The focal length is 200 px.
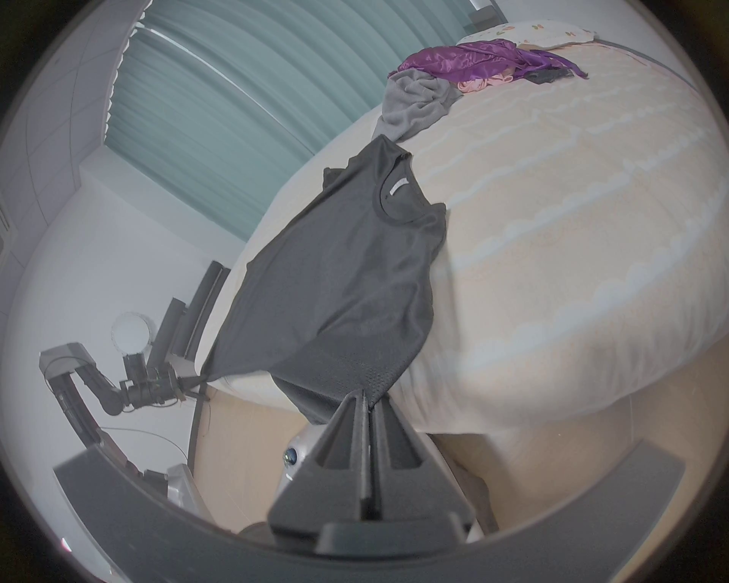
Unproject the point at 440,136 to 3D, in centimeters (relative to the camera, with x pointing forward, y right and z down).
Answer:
(26.3, 12.7, -26.1)

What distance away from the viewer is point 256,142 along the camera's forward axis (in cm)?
135.7

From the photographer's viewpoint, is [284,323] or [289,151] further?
[289,151]

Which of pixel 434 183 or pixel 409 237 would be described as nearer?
pixel 409 237

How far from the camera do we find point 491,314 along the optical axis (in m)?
0.117

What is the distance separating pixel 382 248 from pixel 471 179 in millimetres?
129

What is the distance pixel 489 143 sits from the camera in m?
0.186

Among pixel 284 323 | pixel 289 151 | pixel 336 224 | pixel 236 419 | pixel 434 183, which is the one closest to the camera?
pixel 434 183

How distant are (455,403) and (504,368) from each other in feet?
0.137

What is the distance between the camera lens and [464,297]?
0.136 metres

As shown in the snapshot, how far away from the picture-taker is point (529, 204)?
12.7cm

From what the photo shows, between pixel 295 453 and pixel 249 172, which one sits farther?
pixel 249 172

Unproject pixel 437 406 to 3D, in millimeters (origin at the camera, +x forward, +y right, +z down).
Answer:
(126, 53, 84)

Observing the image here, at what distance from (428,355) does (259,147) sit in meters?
2.111

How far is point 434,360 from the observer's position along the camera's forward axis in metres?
0.128

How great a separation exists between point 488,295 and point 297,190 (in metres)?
0.860

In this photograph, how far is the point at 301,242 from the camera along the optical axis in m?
0.382

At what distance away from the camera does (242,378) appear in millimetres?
323

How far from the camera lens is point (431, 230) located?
172 millimetres

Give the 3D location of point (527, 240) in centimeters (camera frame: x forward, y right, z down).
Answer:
(11.8, 12.1, -3.8)

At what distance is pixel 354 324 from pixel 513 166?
22.8 cm

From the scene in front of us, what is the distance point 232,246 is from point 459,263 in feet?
8.957

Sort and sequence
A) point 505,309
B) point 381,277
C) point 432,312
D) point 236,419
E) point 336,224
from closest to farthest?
1. point 505,309
2. point 432,312
3. point 381,277
4. point 336,224
5. point 236,419
